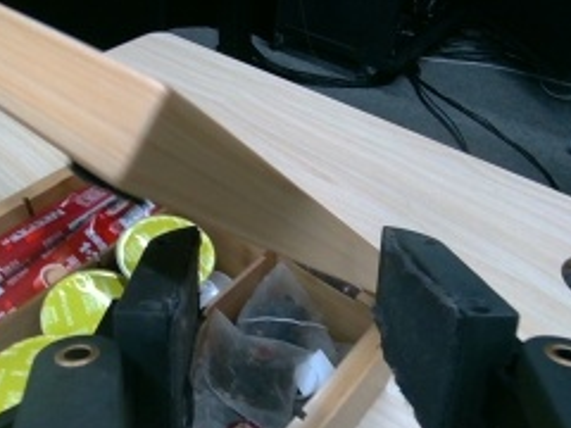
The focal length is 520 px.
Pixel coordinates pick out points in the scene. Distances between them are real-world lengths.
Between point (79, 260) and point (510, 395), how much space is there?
245 millimetres

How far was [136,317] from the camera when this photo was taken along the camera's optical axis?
68 millimetres

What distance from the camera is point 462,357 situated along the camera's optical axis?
0.233ft

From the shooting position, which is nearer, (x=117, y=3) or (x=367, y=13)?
(x=117, y=3)

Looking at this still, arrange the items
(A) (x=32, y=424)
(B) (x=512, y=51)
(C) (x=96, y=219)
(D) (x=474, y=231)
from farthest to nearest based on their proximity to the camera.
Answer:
(B) (x=512, y=51), (D) (x=474, y=231), (C) (x=96, y=219), (A) (x=32, y=424)

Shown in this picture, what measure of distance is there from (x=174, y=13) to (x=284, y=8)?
0.369 m

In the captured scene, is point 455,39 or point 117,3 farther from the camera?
point 455,39

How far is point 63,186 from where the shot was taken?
1.037 ft

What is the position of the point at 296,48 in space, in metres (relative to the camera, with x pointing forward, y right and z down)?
(1.862, 0.033, -0.585)

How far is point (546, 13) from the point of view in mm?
1660

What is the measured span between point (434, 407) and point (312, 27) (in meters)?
1.833

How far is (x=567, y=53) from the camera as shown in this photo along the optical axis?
5.331 ft

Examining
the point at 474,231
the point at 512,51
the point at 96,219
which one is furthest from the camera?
the point at 512,51

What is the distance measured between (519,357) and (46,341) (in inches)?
8.40

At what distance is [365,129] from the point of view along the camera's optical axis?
51.0 cm

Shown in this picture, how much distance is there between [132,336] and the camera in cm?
6.9

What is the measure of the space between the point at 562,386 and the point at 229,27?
1.743m

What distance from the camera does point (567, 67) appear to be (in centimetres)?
163.7

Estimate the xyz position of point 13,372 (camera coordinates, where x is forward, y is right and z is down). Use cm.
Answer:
(21.2, -11.8, 6.9)

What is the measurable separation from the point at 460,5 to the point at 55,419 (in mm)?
2244

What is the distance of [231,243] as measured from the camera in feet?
0.998

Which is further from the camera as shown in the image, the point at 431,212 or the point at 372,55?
the point at 372,55

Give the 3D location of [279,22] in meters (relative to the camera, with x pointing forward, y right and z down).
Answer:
(1.819, -0.025, -0.663)
